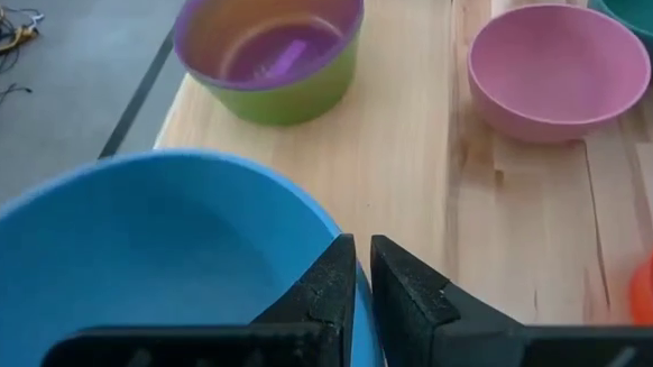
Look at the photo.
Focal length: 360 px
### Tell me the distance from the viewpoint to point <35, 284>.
0.14 meters from the camera.

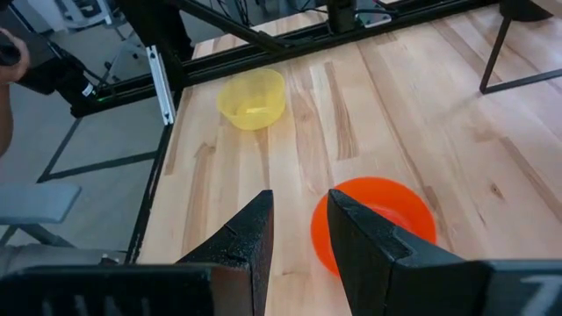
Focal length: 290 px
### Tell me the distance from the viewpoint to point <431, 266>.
0.05 meters from the camera.

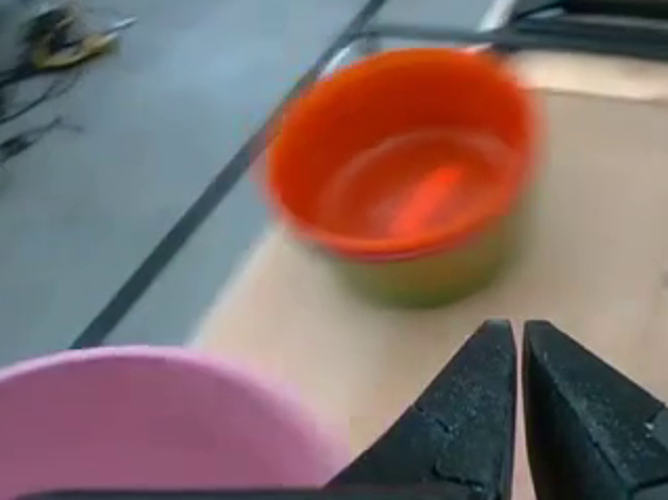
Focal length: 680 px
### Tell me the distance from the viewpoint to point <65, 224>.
2.06 meters from the camera.

